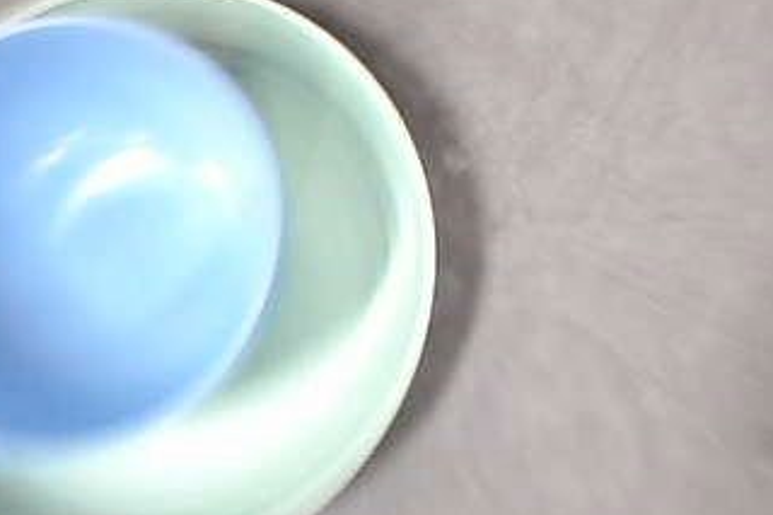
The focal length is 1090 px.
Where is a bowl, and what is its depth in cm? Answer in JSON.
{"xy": [64, 211], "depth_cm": 36.5}
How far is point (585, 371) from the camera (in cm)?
35.3
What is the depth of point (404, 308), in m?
0.352
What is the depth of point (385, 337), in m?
0.352
